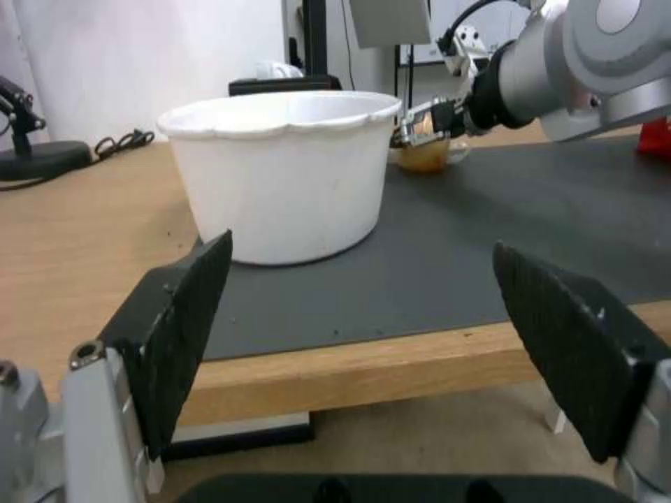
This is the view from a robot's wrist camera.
The photo places the spot at (372, 73) at a depth of 2906mm.
Between the spot at (323, 425) and the spot at (318, 49), the greater distance from the camera belongs to the spot at (323, 425).
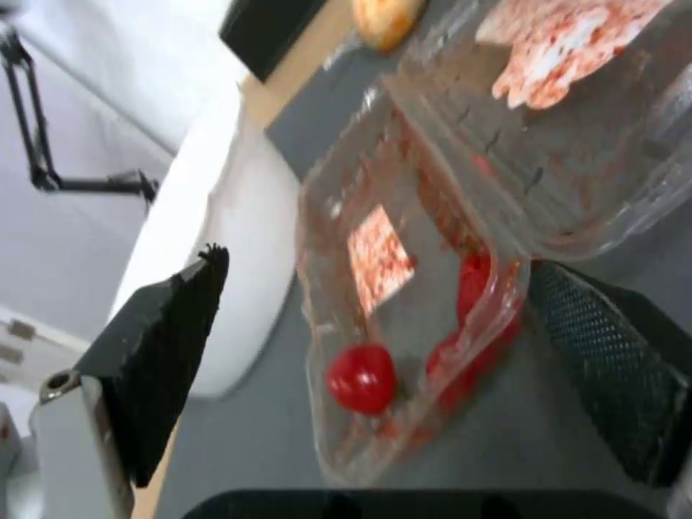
The photo places the spot at (565, 225) at a depth of 149mm.
Between the spot at (104, 453) and the spot at (590, 156), the greater distance from the camera belongs to the spot at (590, 156).
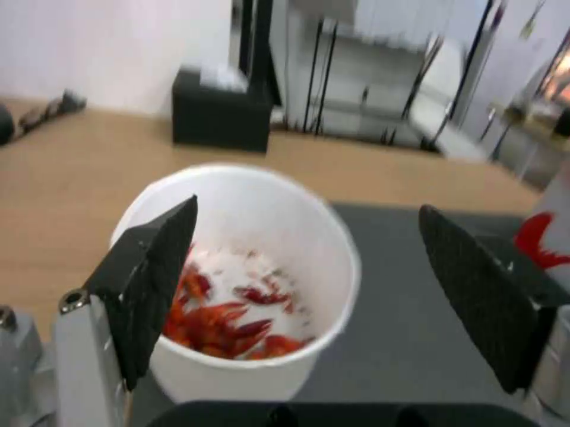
The photo places the spot at (262, 389) at a depth of 221mm.
Between the spot at (509, 37) and the spot at (91, 103), the greater distance from the camera belongs to the spot at (509, 37).
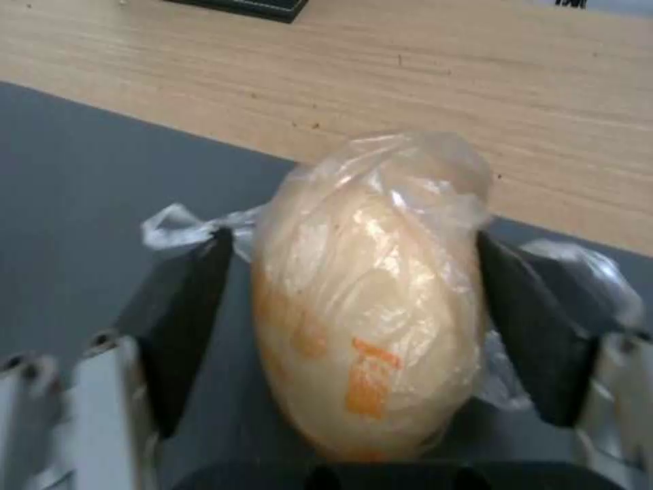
The photo places the spot at (376, 384) at a depth of 86mm.
Between the spot at (256, 365) and the spot at (507, 83), the greater distance from the camera belongs to the spot at (507, 83).
